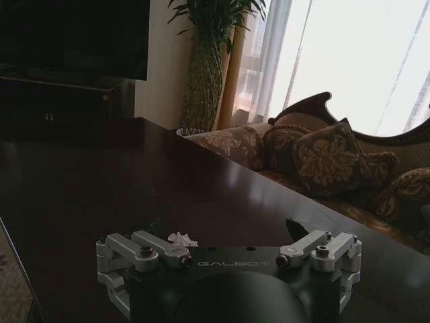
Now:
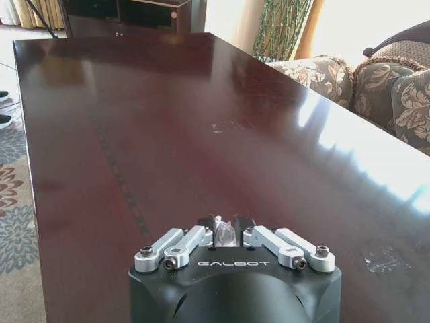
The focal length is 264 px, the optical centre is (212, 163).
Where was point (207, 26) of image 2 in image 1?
[137, 106]
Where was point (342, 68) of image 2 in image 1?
[253, 135]
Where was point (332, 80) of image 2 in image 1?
[247, 145]
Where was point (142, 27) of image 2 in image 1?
[73, 108]
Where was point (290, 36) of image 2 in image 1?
[210, 111]
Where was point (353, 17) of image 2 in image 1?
[257, 95]
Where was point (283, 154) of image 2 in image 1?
[205, 203]
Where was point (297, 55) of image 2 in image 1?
[218, 125]
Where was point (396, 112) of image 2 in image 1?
[298, 165]
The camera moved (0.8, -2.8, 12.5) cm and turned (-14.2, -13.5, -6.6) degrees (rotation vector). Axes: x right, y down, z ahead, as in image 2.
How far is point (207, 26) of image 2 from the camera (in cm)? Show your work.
Match in image 1: (137, 106)
Lens distortion: small
Corrected for the turn = (137, 106) rotated by (14.2, 13.5, 6.6) degrees = (209, 30)
Parallax in y = 30 - 26 = 4 px, too small to triangulate
Depth ≈ 239.1 cm
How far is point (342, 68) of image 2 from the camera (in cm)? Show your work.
Match in image 1: (253, 135)
Lens distortion: small
Corrected for the turn = (253, 135) rotated by (14.2, 13.5, 6.6) degrees = (333, 70)
Parallax in x = 333 - 342 = -9 px, too small to triangulate
Depth ≈ 130.8 cm
